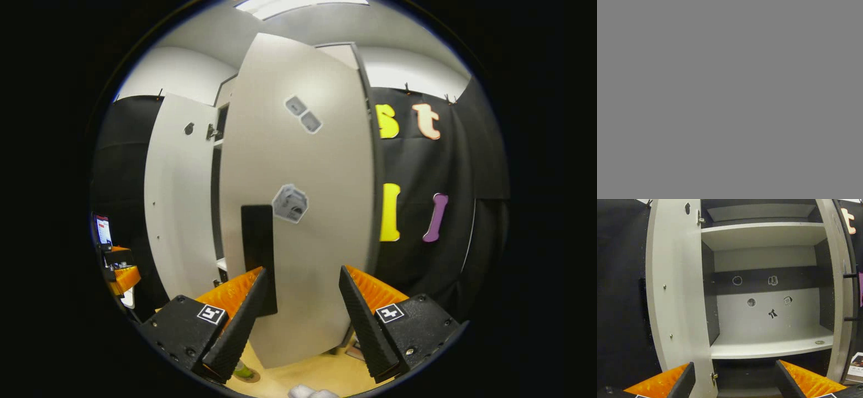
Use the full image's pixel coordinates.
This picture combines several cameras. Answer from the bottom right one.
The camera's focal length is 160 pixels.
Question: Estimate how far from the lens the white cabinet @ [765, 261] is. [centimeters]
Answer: 70.8

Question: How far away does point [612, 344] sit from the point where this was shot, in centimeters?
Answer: 71.4

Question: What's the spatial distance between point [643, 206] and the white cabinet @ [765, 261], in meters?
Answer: 0.989

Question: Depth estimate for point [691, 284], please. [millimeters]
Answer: 384

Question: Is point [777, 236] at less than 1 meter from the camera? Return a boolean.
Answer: True

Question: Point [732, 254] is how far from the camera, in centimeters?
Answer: 71.5

